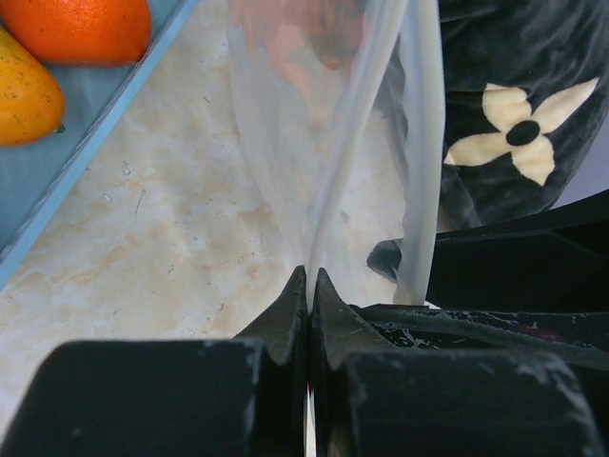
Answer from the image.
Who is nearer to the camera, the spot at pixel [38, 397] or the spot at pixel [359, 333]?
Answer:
The spot at pixel [38, 397] is nearer the lens.
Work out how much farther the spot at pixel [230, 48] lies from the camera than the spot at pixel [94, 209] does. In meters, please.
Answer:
0.073 m behind.
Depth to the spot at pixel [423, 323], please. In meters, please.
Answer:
I'd estimate 0.107 m.
